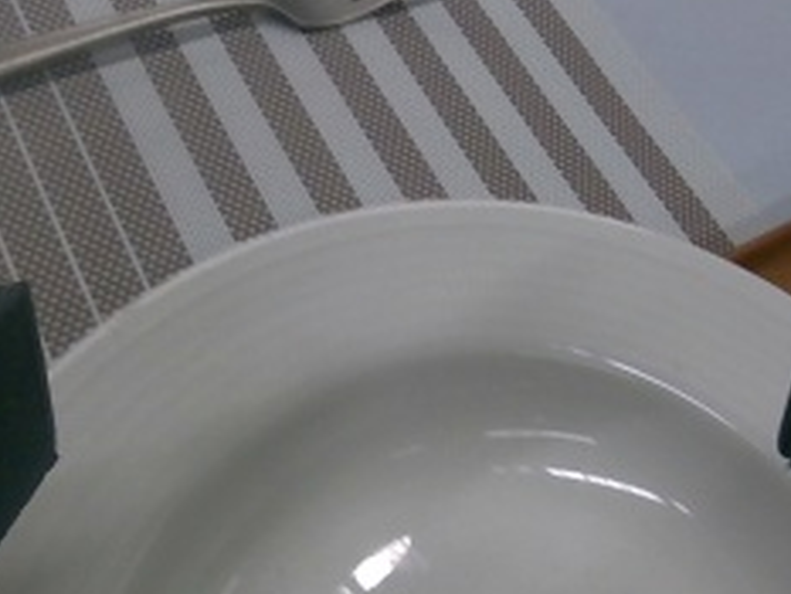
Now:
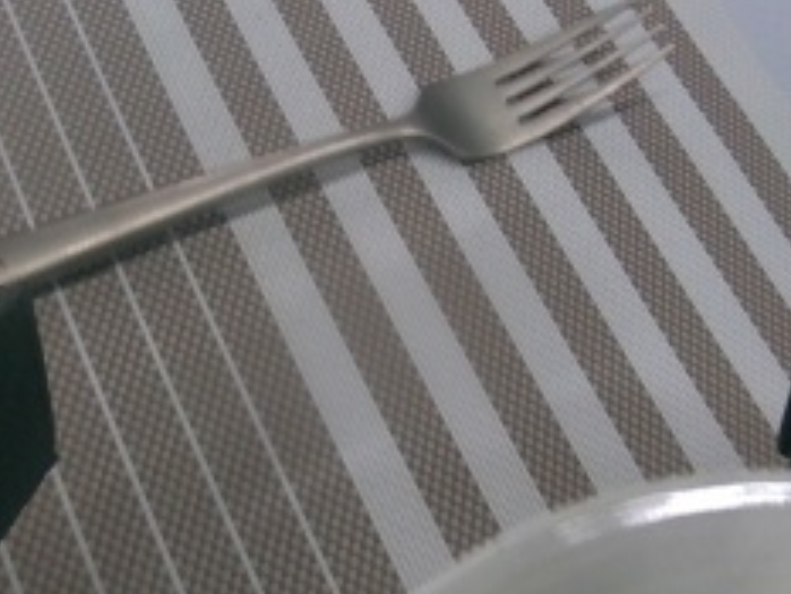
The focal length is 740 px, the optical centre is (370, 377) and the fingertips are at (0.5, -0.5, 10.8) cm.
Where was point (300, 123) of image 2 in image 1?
out of view
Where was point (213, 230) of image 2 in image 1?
[85, 74]
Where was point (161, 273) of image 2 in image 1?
[38, 105]
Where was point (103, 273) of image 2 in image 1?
out of view
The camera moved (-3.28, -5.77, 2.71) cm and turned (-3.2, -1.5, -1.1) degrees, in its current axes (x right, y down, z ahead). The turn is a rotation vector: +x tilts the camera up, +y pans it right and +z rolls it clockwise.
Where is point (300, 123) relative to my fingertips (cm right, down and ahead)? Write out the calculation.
Match in image 1: out of view, so can't triangulate
Estimated depth ≈ 16.7 cm
Right of the camera = (x - centre x) × depth / focal length = (300 - 370) × 16.7 / 740 = -1.6 cm
Down from the camera = (y - centre y) × depth / focal length = (123 - 377) × 16.7 / 740 = -5.7 cm
From the fingertips = (right, down, depth) - fingertips = (-1.6, -5.7, 16.7) - (0.5, -0.5, 10.8) = (-2.1, -5.2, 5.9) cm
Would the fingertips close on that exact spot? no
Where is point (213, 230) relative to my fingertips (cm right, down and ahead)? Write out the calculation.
Match in image 1: (85, 74)
Lens distortion: small
With the camera's turn undone = (85, 74) rotated by (3.2, 1.5, 1.1) degrees = (107, 22)
Shift in y = 22 - 230 = -208 px
Pixels from centre = 22 - 377 = -355 px
Depth = (focal length × move down - pixels from centre × move ahead) / shift = (740 × (-5.77) - (-355) × 2.71) / (-208) = (-4269.8 - (-962.05)) / (-208) = -3307.75 / (-208) = 15.9 cm
Right of the camera = (x - centre x) × depth / focal length = (213 - 370) × 15.9 / 740 = -3.4 cm
Down from the camera = (y - centre y) × depth / focal length = (230 - 377) × 15.9 / 740 = -3.2 cm
From the fingertips = (right, down, depth) - fingertips = (-3.4, -3.2, 15.9) - (0.5, -0.5, 10.8) = (-3.9, -2.7, 5.1) cm
Would the fingertips close on that exact spot? no
